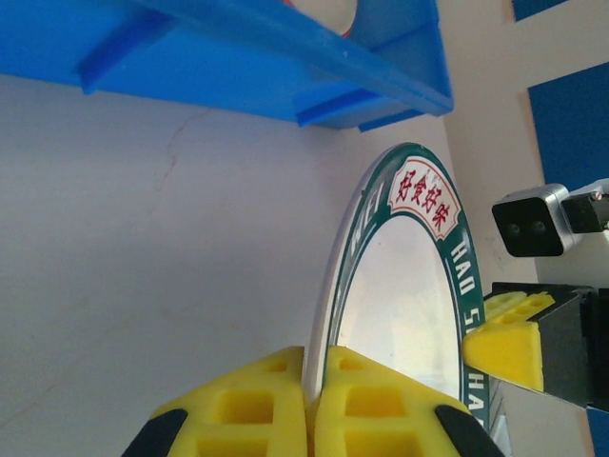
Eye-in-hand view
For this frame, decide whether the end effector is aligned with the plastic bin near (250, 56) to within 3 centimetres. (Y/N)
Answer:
N.
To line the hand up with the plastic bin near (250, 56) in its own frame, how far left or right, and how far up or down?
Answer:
Left: 2.5 centimetres; up: 6.9 centimetres.
